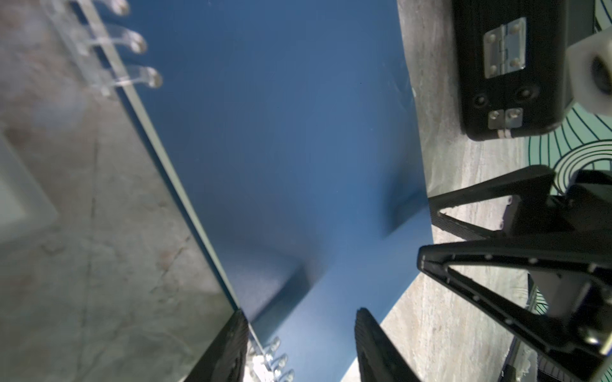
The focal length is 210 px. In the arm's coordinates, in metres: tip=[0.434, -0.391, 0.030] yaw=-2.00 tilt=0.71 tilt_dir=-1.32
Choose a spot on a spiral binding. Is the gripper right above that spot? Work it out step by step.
Spiral binding: pixel (79, 36)
Spot straight below the gripper: (285, 300)
Gap right in the picture ≈ -0.070 m
Gap up in the picture ≈ 0.095 m
Picture right, in the arm's axes = (cos(yaw), sin(yaw)) = (cos(-2.00), sin(-2.00)) = (-0.416, -0.909)
Picture up, in the arm's axes = (-sin(yaw), cos(yaw)) = (0.909, -0.416)
Move = gap right × picture right + gap up × picture up = -0.070 × (-0.416, -0.909) + 0.095 × (0.909, -0.416) = (0.115, 0.024) m
Goal = tip + move = (0.434, -0.391) + (0.115, 0.024) = (0.549, -0.367) m
Length of the move = √(0.115² + 0.024²) = 0.117 m
Lined up (within 0.02 m)? 0.117 ≥ 0.02, so no
